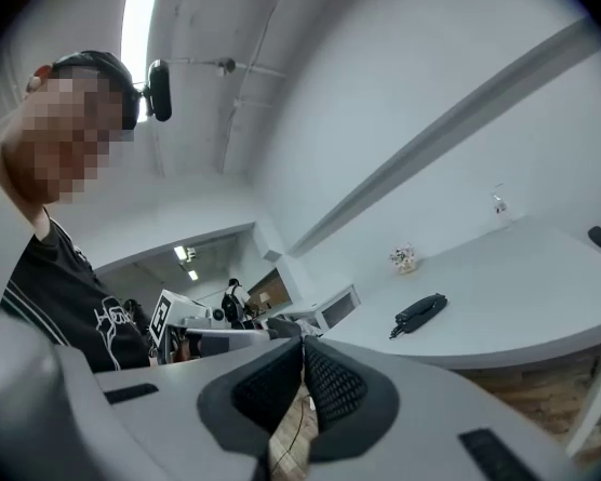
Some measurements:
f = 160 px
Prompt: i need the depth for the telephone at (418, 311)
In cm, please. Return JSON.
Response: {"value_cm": 39}

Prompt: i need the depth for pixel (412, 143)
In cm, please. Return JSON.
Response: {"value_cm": 84}

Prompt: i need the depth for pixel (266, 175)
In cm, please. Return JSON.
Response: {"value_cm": 217}

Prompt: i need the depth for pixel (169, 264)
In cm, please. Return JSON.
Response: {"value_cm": 421}

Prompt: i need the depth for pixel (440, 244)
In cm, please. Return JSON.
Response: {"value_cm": 92}

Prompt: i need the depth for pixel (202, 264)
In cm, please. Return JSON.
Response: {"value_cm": 502}

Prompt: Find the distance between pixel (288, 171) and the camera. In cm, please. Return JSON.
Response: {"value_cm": 180}

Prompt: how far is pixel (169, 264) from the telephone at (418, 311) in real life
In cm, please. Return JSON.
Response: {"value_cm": 581}

